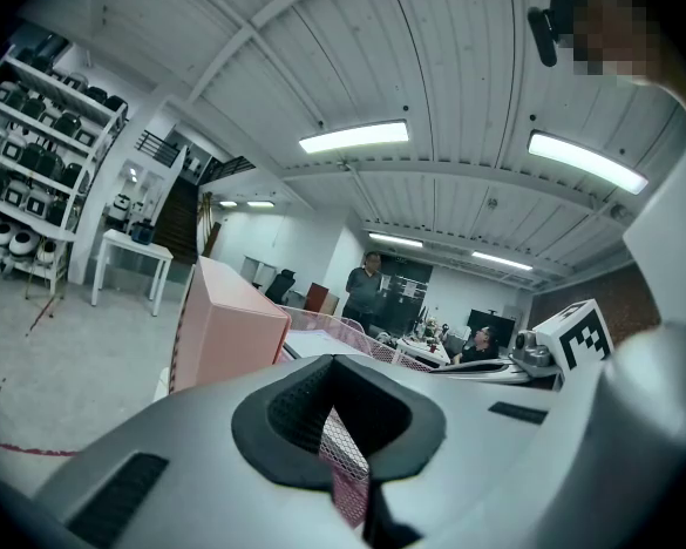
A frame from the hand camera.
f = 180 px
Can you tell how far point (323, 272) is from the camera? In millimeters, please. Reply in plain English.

The estimated depth of point (323, 272) from the camera is 3616 millimeters.

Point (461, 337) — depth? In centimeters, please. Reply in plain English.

The camera is separated from point (461, 337) by 390.0 centimeters.

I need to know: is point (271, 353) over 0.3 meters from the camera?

No

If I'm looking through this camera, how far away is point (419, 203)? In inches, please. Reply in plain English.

The estimated depth of point (419, 203) from the camera is 109.9 inches.

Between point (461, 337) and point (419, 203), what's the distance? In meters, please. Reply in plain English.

Point (461, 337) and point (419, 203) sit about 3.413 meters from each other.

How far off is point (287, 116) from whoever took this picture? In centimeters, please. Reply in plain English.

The z-distance from the camera to point (287, 116) is 171.5 centimeters.

